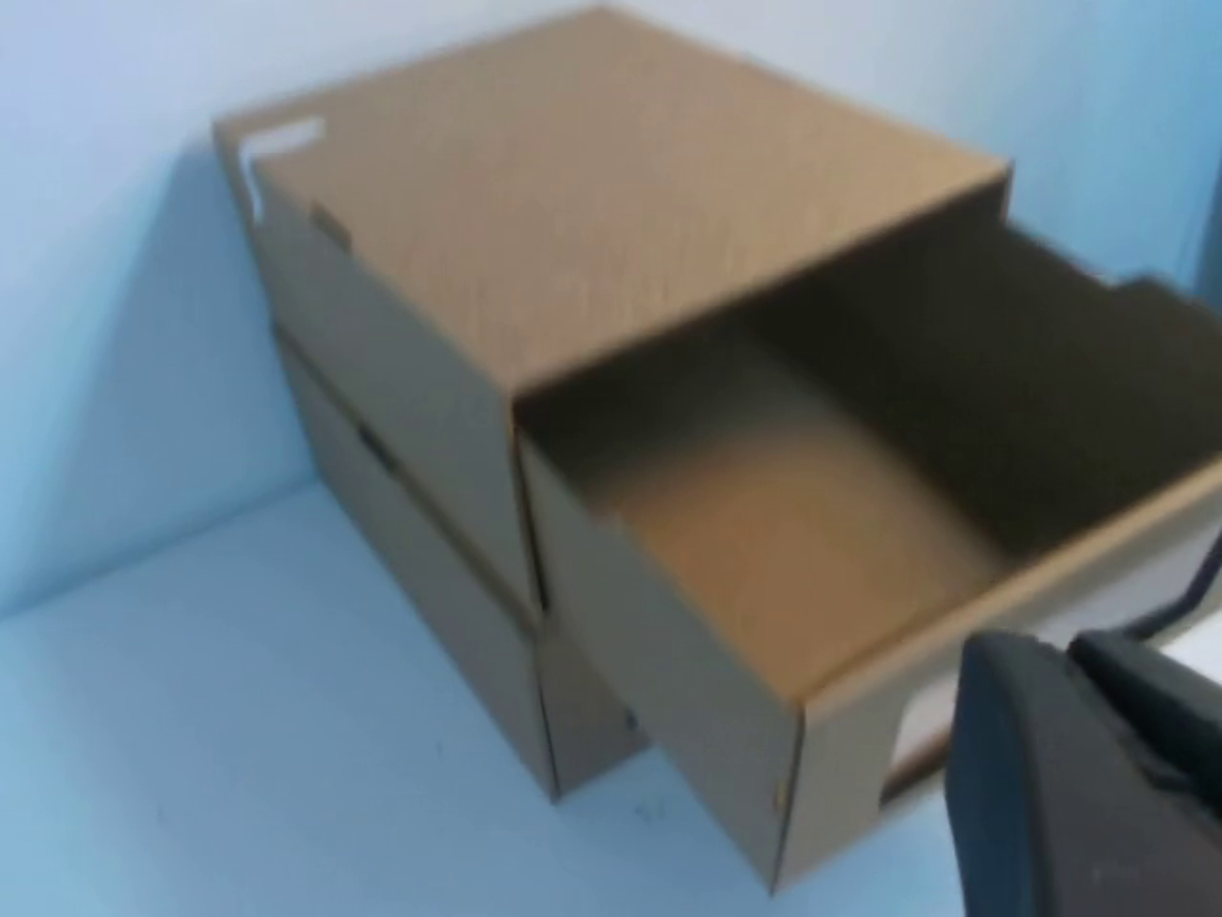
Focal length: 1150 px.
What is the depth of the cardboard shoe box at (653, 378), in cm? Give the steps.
Actual size ≈ 29.6 cm
Edges: (466, 544), (926, 136)
Size in pixels = √((926 - 466)² + (544 - 136)²) = 615 px
Depth = focal length · actual size / size in pixels = 1150 · 29.6 / 615 = 55.3 cm
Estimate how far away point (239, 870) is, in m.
0.587
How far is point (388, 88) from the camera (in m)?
0.650
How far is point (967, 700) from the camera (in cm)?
11.3
